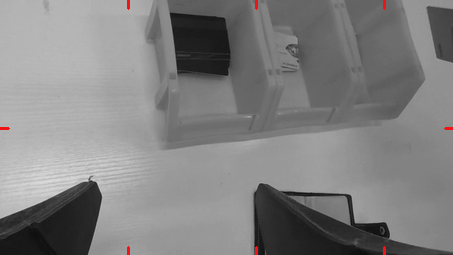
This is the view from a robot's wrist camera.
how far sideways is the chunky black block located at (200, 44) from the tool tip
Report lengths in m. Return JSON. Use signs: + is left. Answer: {"left_m": -0.020}
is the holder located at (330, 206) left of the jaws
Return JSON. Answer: {"estimate": false}
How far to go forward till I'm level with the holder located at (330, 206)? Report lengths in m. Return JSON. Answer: {"estimate_m": 0.110}
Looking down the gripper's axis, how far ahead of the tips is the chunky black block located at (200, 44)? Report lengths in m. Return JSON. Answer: {"estimate_m": 0.247}
